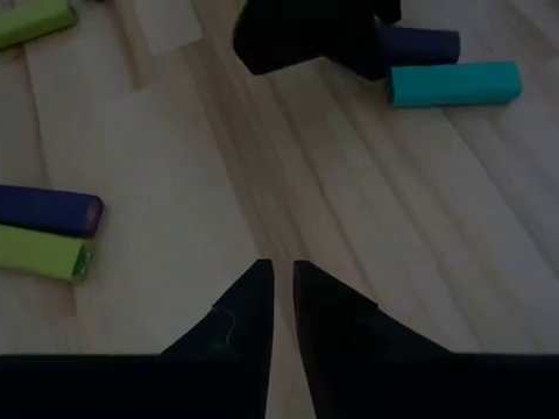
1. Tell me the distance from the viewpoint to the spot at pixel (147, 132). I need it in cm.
24.9 centimetres
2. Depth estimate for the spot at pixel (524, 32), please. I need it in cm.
27.2 centimetres
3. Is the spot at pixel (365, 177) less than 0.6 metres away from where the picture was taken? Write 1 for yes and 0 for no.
1
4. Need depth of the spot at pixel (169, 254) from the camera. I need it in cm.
21.8 centimetres
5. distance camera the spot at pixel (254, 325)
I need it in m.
0.066 metres
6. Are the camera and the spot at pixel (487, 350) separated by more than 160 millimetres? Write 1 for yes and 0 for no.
1
